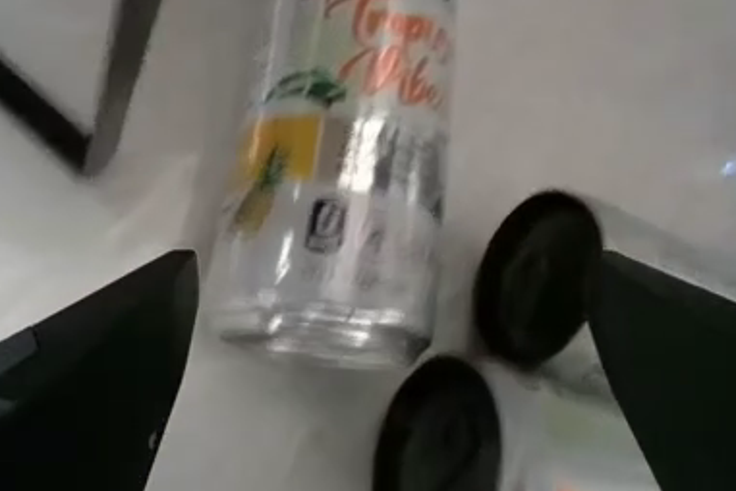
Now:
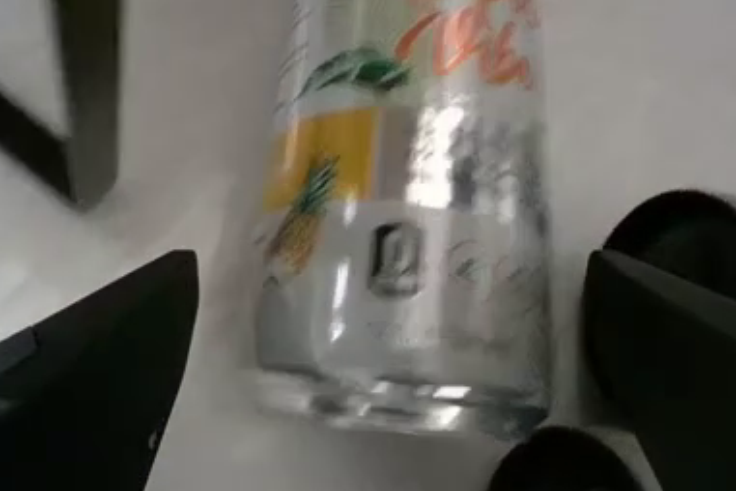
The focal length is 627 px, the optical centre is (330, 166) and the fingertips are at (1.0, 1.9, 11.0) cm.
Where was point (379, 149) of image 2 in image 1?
[321, 147]
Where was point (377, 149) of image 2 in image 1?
[319, 147]
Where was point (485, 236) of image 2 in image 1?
[394, 214]
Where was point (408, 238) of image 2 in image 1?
[336, 211]
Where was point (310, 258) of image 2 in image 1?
[263, 223]
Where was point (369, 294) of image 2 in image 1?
[305, 250]
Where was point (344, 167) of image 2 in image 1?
[295, 158]
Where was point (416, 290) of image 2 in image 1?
[339, 248]
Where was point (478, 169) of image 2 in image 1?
[392, 165]
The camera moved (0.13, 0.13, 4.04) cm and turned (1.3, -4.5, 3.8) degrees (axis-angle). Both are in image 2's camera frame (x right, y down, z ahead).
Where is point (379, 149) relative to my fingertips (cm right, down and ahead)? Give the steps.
Match in image 1: (321, 147)
Lens distortion: small, but the point shifts too little to triangulate reliably
Depth ≈ 10.9 cm
Right of the camera = (x - centre x) · depth / focal length = (379 - 330) · 10.9 / 627 = 0.9 cm
Down from the camera = (y - centre y) · depth / focal length = (149 - 166) · 10.9 / 627 = -0.3 cm
From the fingertips = (right, down, depth) - fingertips = (0.9, -0.3, 10.9) - (1.0, 1.9, 11.0) = (-0.1, -2.2, -0.1) cm
Between the fingers? no
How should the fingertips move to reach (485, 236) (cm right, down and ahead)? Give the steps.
Match in image 1: (394, 214)
Lens distortion: small
With the camera's turn undone = (394, 214) rotated by (-1.3, 4.5, -3.8) degrees = (448, 223)
Disparity in x = 448 - 485 = -37 px
Pixels from centre = 448 - 330 = 118 px
Depth = (focal length · move right - pixels from centre · move ahead) / disparity = (627 · 0.13 - 118 · 4.04) / (-37) = (81.51 - 476.72) / (-37) = -395.21 / (-37) = 10.7 cm
Right of the camera = (x - centre x) · depth / focal length = (485 - 330) · 10.7 / 627 = 2.6 cm
Down from the camera = (y - centre y) · depth / focal length = (236 - 166) · 10.7 / 627 = 1.2 cm
From the fingertips = (right, down, depth) - fingertips = (2.6, 1.2, 10.7) - (1.0, 1.9, 11.0) = (1.6, -0.7, -0.3) cm
Between the fingers? yes
